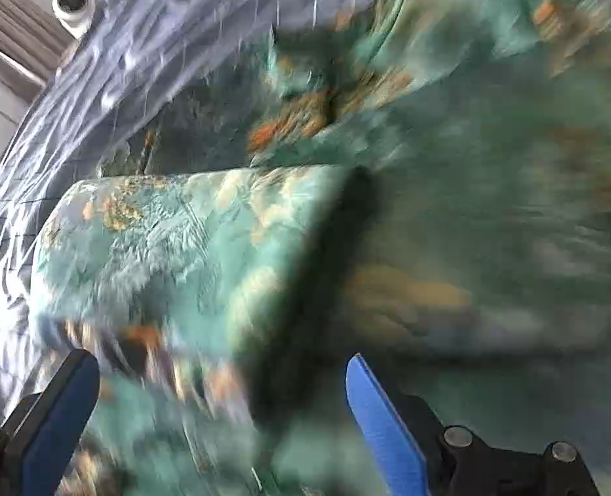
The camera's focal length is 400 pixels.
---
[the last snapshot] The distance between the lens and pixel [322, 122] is 30cm.
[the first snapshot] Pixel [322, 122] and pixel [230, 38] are 28cm apart.
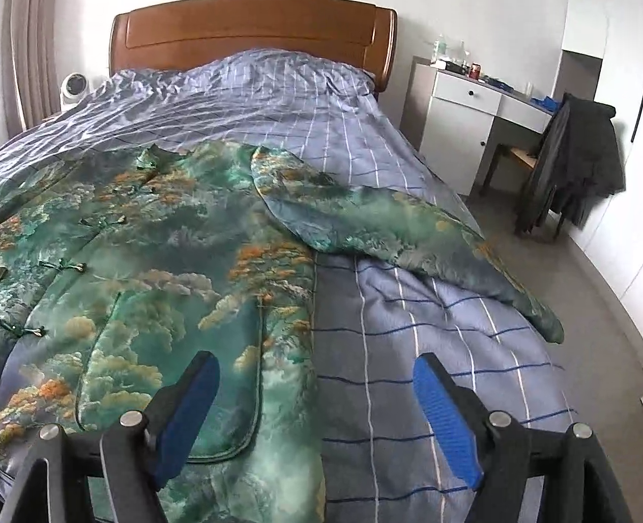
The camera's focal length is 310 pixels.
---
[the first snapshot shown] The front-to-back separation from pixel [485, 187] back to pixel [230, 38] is 29cm.
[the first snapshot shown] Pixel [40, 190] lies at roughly 51cm from the camera.
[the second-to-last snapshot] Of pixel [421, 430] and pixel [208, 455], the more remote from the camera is pixel [208, 455].
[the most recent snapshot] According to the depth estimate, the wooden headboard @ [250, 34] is 148cm from the camera.
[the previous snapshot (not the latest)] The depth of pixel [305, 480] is 17cm.
